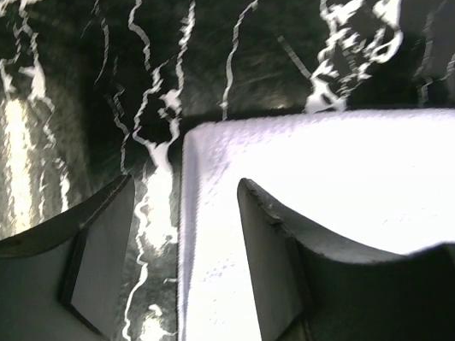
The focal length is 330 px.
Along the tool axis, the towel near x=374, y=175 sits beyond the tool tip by 3 cm.
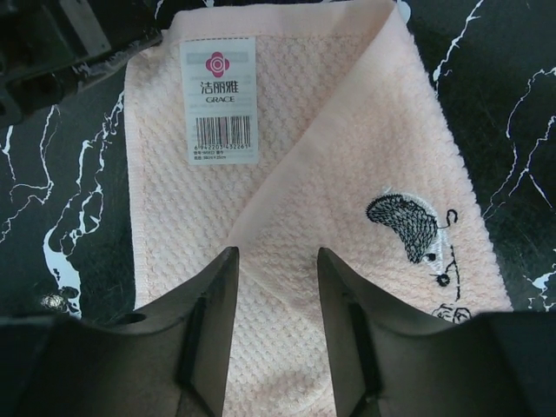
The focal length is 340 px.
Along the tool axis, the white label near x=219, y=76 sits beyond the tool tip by 6 cm.
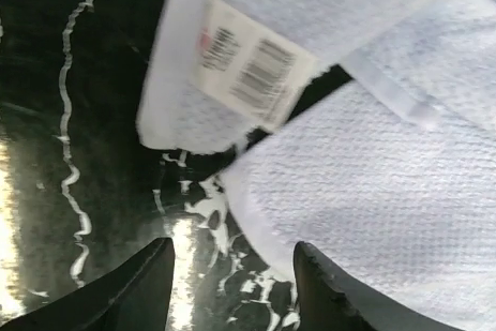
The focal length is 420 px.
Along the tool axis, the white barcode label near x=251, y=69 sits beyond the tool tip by 4 cm.
